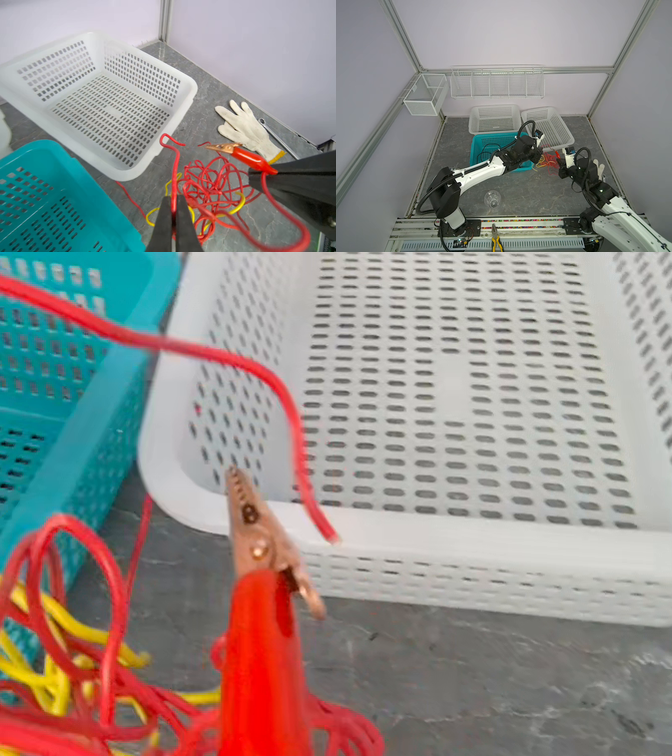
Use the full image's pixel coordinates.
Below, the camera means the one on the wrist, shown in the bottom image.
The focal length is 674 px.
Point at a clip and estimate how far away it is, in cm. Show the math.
Pixel: (264, 724)
Opposite edges: (218, 725), (309, 729)
Span in pixels = sqrt((309 - 218)^2 + (729 - 725)^2) = 91 px
Physical span ≈ 1.1 cm
Distance = focal length * physical span / span in pixels = 674 * 1.1 / 91 = 8.1 cm
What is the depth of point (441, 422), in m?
0.372
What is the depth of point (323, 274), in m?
0.458
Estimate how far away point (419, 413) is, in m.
0.377
